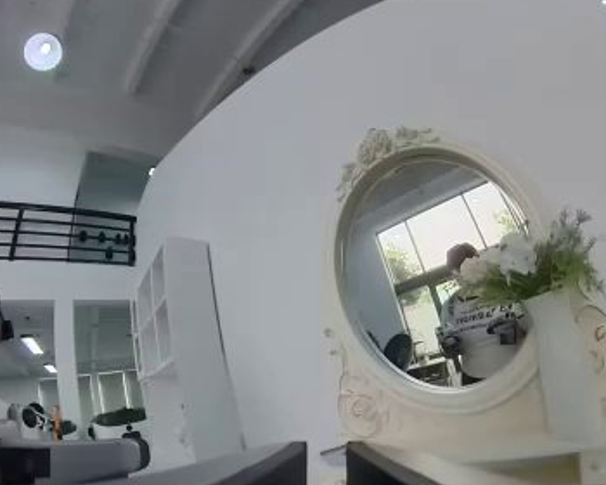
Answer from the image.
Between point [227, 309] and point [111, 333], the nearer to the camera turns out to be point [227, 309].
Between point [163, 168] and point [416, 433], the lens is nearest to point [416, 433].
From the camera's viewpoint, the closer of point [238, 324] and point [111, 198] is point [238, 324].
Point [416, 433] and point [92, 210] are 14.0 ft apart.
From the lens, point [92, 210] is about 10.5 ft away.
